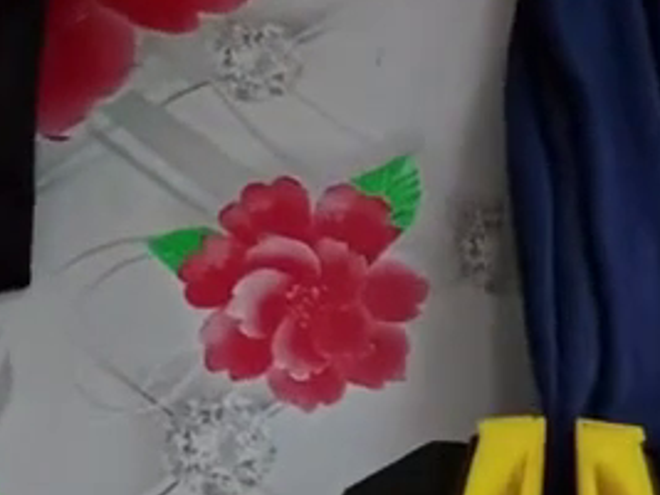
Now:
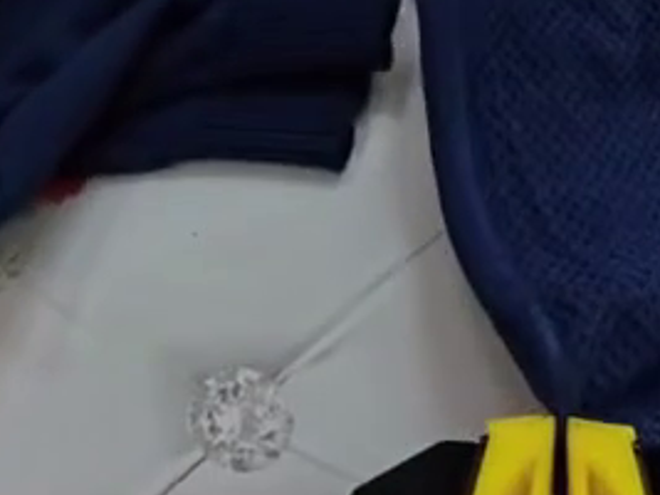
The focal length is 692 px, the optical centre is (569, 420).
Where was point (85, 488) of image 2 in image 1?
out of view
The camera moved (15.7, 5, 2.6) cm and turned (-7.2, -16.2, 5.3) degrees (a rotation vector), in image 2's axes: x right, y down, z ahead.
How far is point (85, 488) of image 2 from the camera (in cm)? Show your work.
In image 1: out of view, so can't triangulate
Estimated depth ~ 20.5 cm
